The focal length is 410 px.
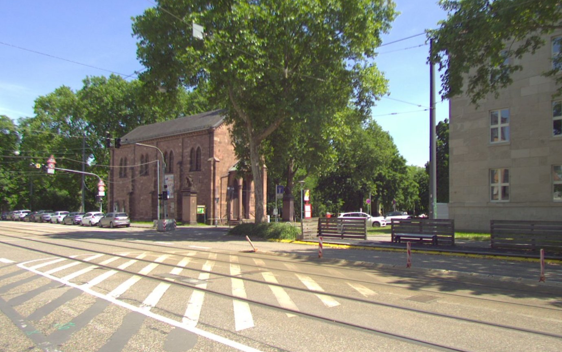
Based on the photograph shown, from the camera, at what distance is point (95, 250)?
13.5 meters

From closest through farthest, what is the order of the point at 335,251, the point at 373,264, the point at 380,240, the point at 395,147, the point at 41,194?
1. the point at 373,264
2. the point at 335,251
3. the point at 380,240
4. the point at 395,147
5. the point at 41,194

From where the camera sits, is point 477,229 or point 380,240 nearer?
point 380,240

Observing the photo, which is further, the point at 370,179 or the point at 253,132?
the point at 370,179

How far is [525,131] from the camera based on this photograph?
23631 millimetres

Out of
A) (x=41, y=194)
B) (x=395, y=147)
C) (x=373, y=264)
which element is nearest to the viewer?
(x=373, y=264)

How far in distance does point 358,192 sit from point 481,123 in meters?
44.8

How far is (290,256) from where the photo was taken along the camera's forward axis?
39.7 feet

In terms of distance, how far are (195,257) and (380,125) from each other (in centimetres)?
4901

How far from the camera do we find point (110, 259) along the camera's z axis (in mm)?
11257

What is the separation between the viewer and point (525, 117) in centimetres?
2372

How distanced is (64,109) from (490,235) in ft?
206

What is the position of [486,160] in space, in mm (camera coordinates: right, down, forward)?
(12599, -937, 24995)

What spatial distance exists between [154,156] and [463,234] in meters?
36.0

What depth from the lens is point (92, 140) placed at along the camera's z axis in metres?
65.1

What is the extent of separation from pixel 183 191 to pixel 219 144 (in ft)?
20.3

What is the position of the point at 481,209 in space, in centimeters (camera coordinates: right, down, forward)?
(1232, 203, 2497)

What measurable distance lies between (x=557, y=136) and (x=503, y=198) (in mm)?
4307

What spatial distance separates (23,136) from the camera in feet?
264

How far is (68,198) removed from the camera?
246 ft

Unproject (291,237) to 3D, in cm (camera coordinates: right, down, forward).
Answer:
(60, 331, 2241)

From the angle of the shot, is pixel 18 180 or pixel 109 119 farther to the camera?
pixel 18 180

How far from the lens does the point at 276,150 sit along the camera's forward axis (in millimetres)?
32487
